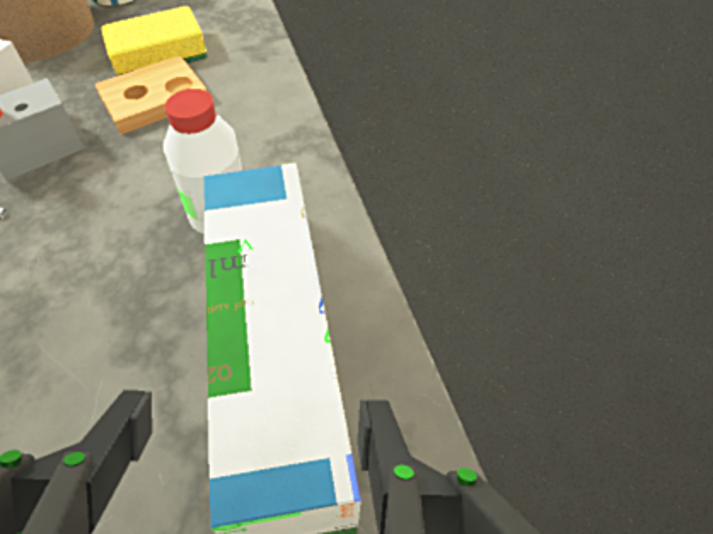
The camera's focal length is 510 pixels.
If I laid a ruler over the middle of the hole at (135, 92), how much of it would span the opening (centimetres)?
2.4
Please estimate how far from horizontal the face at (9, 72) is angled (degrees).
90
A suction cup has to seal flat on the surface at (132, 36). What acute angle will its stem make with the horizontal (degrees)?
90
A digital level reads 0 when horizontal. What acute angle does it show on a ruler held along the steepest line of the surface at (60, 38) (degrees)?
87
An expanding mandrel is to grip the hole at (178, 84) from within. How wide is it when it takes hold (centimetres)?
2.7
